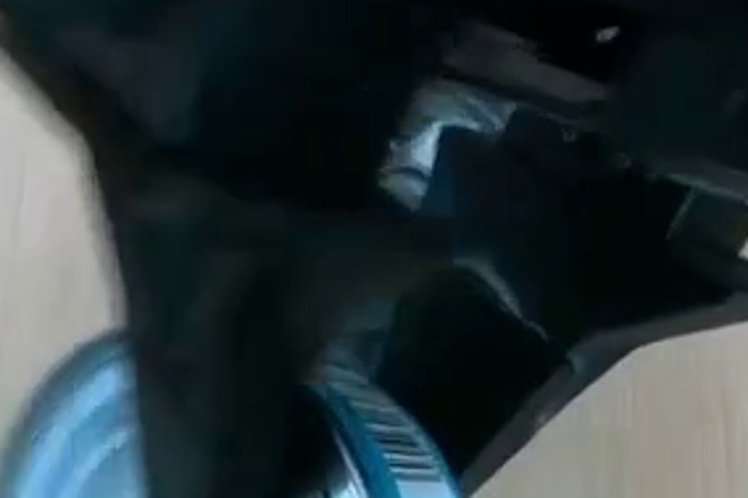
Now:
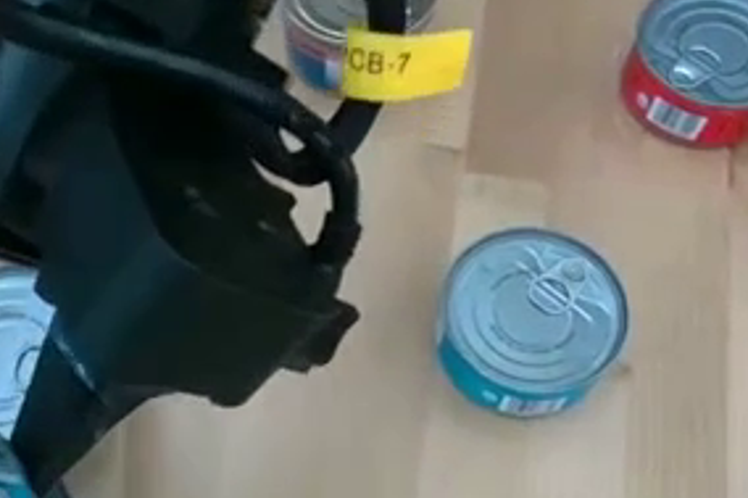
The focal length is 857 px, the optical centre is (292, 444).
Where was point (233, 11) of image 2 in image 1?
moved
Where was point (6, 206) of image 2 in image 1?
moved
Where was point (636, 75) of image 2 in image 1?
out of view
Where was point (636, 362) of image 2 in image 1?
hidden
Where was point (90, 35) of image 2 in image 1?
moved
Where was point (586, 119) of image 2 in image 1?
out of view
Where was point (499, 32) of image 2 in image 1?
out of view
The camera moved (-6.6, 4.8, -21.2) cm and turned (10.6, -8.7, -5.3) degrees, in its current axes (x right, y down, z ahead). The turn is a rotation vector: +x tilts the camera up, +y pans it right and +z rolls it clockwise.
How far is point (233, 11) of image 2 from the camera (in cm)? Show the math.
In image 1: it moved, so can't triangulate
Depth ≈ 18.2 cm
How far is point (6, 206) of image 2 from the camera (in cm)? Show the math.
In image 1: it moved, so can't triangulate
Depth ≈ 18.9 cm
